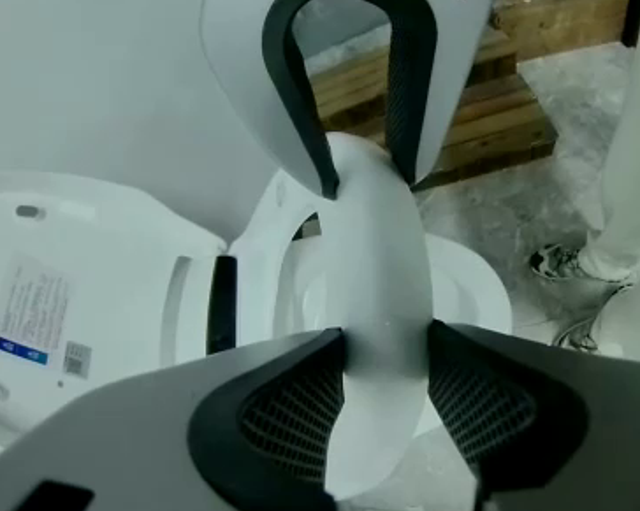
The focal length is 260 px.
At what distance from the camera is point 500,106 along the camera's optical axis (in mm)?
675

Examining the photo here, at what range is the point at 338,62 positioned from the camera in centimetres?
105.6

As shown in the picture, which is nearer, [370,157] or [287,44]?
[287,44]

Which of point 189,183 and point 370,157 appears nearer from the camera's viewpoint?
point 370,157

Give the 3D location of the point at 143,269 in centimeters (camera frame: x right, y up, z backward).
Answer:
(-31.9, -3.5, -46.6)

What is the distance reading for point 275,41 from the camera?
6.3cm

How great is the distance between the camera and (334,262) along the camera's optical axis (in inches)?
4.29

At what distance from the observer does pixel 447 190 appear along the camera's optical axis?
0.816m

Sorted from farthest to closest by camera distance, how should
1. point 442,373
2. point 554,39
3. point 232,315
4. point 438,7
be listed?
point 554,39 → point 232,315 → point 442,373 → point 438,7

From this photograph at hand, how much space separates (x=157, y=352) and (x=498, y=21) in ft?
4.597

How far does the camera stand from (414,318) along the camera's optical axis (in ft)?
0.317

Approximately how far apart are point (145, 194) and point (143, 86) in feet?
1.271

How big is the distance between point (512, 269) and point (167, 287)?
0.845m

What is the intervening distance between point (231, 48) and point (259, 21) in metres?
0.012

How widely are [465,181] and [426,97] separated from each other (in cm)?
85.8

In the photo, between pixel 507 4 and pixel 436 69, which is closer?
pixel 436 69

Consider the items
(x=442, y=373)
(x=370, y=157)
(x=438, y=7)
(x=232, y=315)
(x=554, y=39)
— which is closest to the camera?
(x=438, y=7)

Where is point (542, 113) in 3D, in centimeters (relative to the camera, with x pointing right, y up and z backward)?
(71.0, 44.0, -58.4)

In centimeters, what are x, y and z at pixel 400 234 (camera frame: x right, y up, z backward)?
(3.1, 0.8, -10.1)

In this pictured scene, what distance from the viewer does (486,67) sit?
66.9cm

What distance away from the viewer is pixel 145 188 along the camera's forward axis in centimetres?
58.6

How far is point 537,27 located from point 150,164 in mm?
1424

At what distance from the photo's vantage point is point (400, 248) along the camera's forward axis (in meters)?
0.100
